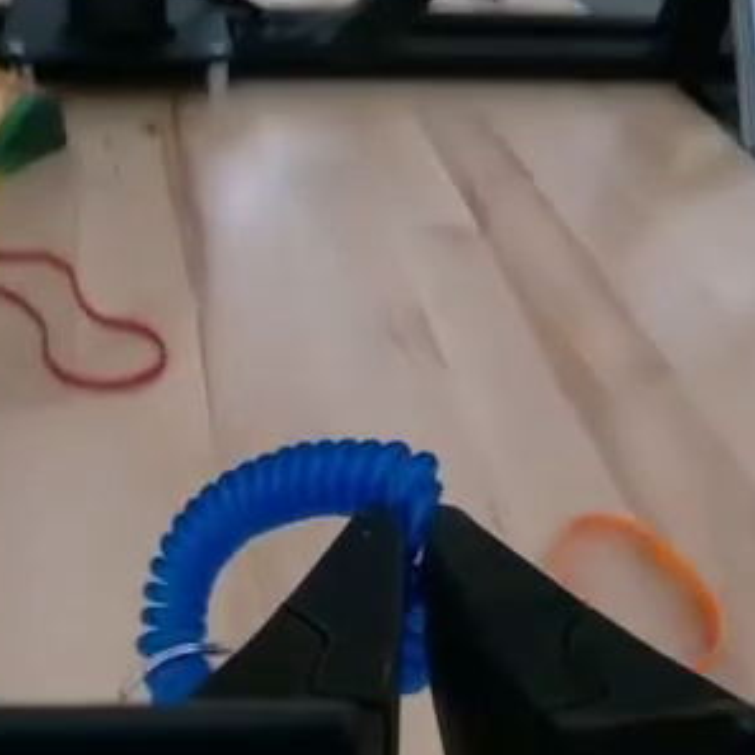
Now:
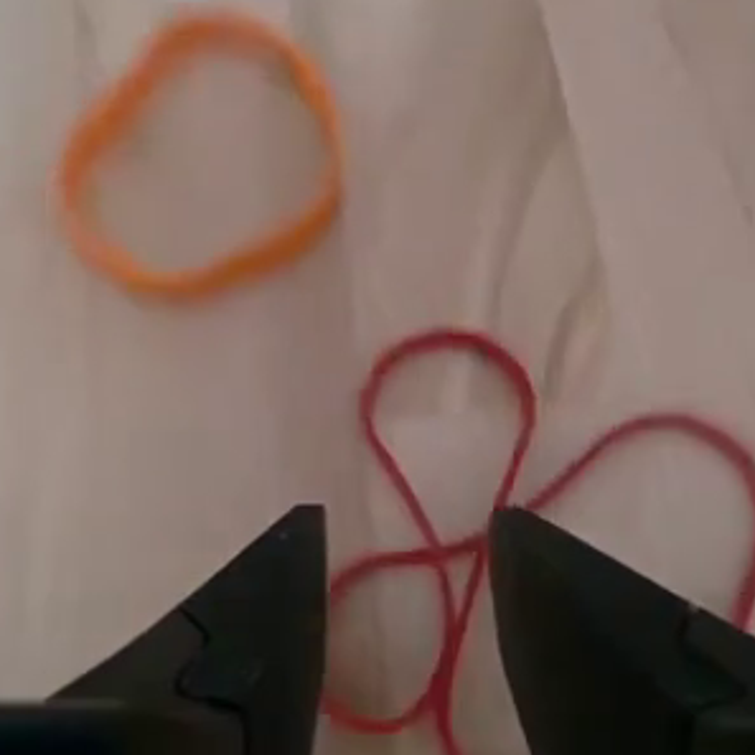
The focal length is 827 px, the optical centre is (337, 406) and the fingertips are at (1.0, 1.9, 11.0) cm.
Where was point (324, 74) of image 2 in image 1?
[677, 553]
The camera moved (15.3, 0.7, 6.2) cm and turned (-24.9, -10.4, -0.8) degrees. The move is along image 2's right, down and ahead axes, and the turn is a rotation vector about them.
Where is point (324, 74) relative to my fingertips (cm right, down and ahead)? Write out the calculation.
Match in image 1: (677, 553)
Lens distortion: small
With the camera's turn undone = (677, 553) rotated by (24.9, 10.4, 0.8) degrees = (879, 189)
Shift in x = 879 - 324 = 555 px
Pixels from centre = 879 - 337 = 542 px
Depth = (focal length * move right - pixels from centre * move ahead) / shift = (827 * 15.3 - 542 * 6.2) / 555 = (12653.1 - 3360.4) / 555 = 9292.7 / 555 = 16.7 cm
Right of the camera = (x - centre x) * depth / focal length = (324 - 337) * 16.7 / 827 = -0.3 cm
Down from the camera = (y - centre y) * depth / focal length = (74 - 406) * 16.7 / 827 = -6.7 cm
From the fingertips = (right, down, depth) - fingertips = (-0.3, -6.7, 16.7) - (1.0, 1.9, 11.0) = (-1.3, -8.6, 5.7) cm
Between the fingers? no
